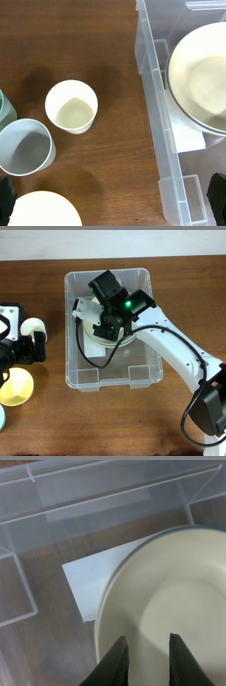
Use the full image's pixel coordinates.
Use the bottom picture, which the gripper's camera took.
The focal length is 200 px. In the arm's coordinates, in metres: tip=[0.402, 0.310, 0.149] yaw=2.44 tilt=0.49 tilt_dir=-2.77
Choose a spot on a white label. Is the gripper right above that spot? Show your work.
White label: pixel (86, 576)
Going straight down, the gripper lands at: (117, 608)
Offset right in the picture ≈ -0.030 m
Offset up in the picture ≈ 0.031 m
Picture right, in the arm's axes = (cos(yaw), sin(yaw)) = (cos(2.44), sin(2.44)) = (-0.764, 0.645)
Picture up, in the arm's axes = (-sin(yaw), cos(yaw)) = (-0.645, -0.764)
Move = offset right × picture right + offset up × picture up = -0.030 × (-0.764, 0.645) + 0.031 × (-0.645, -0.764) = (0.003, -0.043) m
Target = tip + move = (0.402, 0.310) + (0.003, -0.043) = (0.405, 0.267) m
Distance to move = √(0.003² + (-0.043)²) = 0.043 m
Lined up (within 0.02 m)? 0.043 ≥ 0.02, so no
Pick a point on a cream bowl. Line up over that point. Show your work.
Cream bowl: pixel (208, 611)
Going straight down, the gripper lands at: (117, 608)
Offset right in the picture ≈ 0.111 m
Offset up in the picture ≈ -0.010 m
Picture right, in the arm's axes = (cos(yaw), sin(yaw)) = (cos(2.44), sin(2.44)) = (-0.764, 0.645)
Picture up, in the arm's axes = (-sin(yaw), cos(yaw)) = (-0.645, -0.764)
Move = offset right × picture right + offset up × picture up = 0.111 × (-0.764, 0.645) + (-0.010) × (-0.645, -0.764) = (-0.078, 0.079) m
Target = tip + move = (0.402, 0.310) + (-0.078, 0.079) = (0.324, 0.389) m
Distance to move = √((-0.078)² + 0.079²) = 0.111 m
Lined up before moving (within 0.02 m)? 0.111 ≥ 0.02, so no
